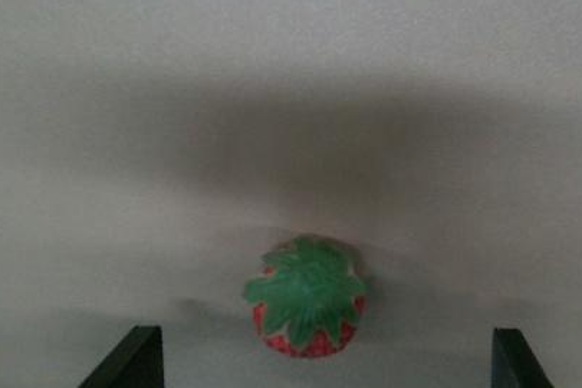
Q: For this image, determine the depth of the strawberry. (Unit: cm)
A: 14.3
